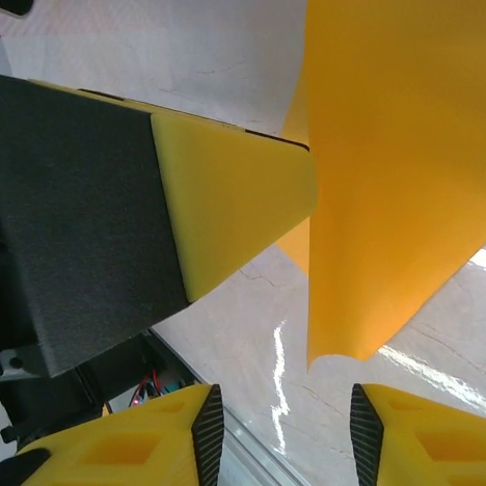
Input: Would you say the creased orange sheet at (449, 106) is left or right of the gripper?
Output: right
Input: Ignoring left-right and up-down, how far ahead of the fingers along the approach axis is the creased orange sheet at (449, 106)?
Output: ~6.2 centimeters
